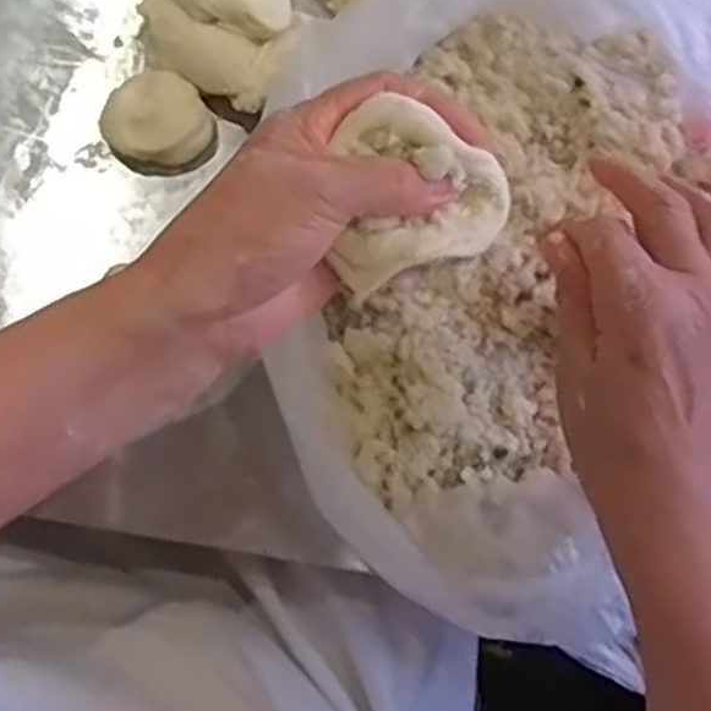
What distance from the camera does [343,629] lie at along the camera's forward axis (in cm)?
51.6

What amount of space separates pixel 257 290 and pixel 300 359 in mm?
87

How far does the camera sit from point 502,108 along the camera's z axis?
0.501m

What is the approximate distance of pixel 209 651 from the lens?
0.480 meters

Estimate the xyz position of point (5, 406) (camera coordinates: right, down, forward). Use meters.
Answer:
(-0.124, 0.018, 0.338)

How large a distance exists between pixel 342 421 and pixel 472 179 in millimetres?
132

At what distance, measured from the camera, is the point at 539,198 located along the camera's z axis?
0.475 metres

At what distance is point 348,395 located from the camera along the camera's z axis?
451mm

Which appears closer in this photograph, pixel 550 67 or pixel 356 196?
pixel 356 196

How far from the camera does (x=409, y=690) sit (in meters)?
0.519

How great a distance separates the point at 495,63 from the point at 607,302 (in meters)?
0.205

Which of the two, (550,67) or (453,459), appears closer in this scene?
(453,459)

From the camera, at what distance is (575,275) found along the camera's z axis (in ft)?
1.231

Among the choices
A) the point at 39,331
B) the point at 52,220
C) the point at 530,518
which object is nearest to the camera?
the point at 39,331

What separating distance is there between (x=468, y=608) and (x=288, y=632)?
0.145 metres

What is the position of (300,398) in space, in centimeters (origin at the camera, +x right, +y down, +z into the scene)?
(-2.5, 1.9, 43.4)

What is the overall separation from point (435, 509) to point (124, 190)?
0.232 metres

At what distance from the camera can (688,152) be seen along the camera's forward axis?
495 millimetres

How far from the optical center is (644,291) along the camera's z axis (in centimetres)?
34.4

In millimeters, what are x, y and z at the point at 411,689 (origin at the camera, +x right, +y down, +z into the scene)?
(30, 175, 520)

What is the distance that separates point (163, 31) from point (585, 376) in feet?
0.910

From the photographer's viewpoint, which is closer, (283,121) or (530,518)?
(283,121)

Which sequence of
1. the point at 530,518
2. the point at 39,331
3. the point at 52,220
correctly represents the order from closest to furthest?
1. the point at 39,331
2. the point at 530,518
3. the point at 52,220
